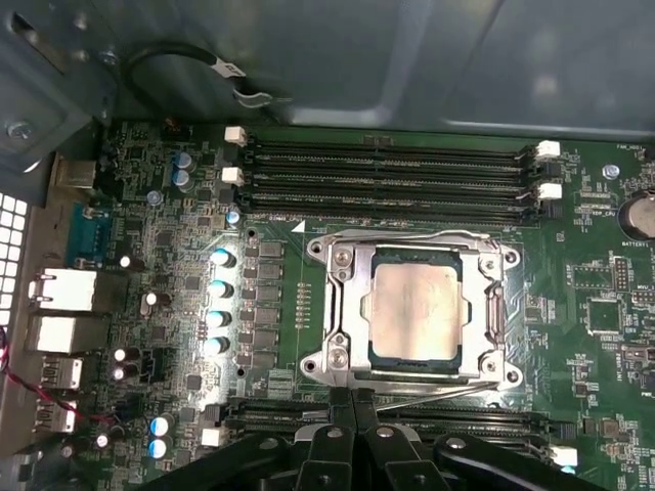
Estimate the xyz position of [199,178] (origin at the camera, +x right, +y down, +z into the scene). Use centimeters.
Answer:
(-6.3, -3.6, 20.3)

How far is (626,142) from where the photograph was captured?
206mm

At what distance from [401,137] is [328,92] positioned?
45mm

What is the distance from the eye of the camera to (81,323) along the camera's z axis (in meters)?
0.169

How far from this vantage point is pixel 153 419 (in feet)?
0.606

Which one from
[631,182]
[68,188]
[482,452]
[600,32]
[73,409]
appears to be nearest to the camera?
[482,452]

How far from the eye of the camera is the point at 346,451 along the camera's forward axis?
0.100 meters

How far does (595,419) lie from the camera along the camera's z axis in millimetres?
185

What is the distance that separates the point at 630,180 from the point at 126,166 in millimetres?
255

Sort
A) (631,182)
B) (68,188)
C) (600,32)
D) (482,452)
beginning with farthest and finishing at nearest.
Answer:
(631,182) → (68,188) → (600,32) → (482,452)

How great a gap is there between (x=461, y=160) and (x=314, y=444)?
152 mm

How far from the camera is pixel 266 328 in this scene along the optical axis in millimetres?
188

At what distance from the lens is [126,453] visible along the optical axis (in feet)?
0.600

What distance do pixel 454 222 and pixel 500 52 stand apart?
0.256ft

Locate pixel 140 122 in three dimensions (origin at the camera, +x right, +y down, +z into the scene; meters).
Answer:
(-0.095, -0.066, 0.208)

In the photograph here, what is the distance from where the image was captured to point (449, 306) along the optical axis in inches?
7.27

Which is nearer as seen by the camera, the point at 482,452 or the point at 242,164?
the point at 482,452

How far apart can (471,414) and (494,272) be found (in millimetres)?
66

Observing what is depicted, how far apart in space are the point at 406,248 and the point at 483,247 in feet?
0.122

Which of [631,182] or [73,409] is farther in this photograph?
[631,182]

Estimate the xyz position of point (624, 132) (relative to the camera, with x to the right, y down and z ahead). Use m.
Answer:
(0.149, -0.059, 0.200)

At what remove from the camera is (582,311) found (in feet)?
0.631

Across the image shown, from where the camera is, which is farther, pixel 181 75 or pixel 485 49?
pixel 181 75
